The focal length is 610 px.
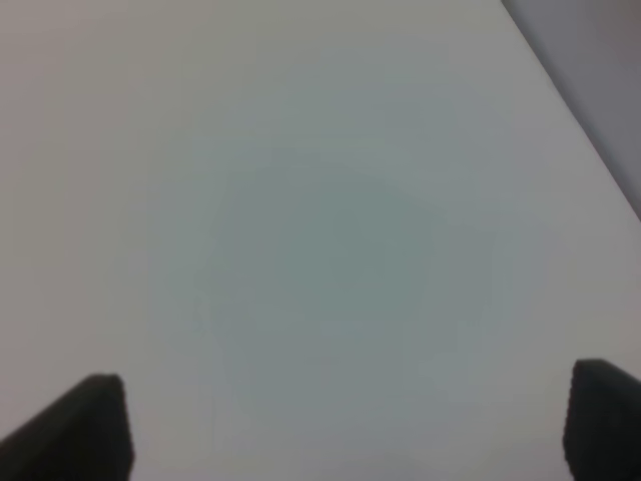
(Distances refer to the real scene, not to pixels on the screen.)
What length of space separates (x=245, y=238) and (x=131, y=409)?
139mm

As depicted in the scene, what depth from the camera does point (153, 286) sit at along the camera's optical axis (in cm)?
41.7

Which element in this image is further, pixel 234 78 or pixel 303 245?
pixel 234 78

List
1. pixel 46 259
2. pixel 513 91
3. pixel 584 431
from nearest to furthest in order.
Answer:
1. pixel 584 431
2. pixel 46 259
3. pixel 513 91

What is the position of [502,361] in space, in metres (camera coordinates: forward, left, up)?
(0.384, -0.112, -0.075)

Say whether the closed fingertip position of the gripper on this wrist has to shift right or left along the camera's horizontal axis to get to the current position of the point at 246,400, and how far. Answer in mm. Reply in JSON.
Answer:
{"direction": "left", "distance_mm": 48}

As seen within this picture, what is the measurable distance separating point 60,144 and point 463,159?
32.4 cm

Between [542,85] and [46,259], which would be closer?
[46,259]

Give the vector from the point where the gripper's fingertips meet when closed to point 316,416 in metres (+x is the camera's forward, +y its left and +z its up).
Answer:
(0.242, 0.006, -0.074)

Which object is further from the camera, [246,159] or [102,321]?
[246,159]

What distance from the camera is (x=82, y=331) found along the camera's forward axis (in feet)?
1.302

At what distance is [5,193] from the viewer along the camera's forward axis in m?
0.467

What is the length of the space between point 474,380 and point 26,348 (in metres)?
0.281

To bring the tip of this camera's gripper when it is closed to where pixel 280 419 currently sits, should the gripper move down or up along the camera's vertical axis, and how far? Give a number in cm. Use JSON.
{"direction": "down", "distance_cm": 7.5}

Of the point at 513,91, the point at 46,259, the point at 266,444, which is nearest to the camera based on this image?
the point at 266,444

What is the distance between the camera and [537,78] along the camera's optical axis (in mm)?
542

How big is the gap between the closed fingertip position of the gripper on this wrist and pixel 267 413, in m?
0.257

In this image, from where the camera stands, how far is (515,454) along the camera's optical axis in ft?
1.145

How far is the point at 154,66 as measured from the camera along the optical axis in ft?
1.825

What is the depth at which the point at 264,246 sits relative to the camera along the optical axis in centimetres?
43.6

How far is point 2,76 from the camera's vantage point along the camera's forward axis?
549mm

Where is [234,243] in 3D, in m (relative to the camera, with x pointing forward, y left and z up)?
(0.438, 0.063, -0.001)

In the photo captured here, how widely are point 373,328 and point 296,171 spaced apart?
0.148 m

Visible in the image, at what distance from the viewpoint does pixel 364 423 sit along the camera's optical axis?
360mm

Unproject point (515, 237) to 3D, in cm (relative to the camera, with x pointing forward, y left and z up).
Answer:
(44.0, -13.8, 0.2)

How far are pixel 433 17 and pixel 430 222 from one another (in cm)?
25.4

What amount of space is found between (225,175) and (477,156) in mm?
200
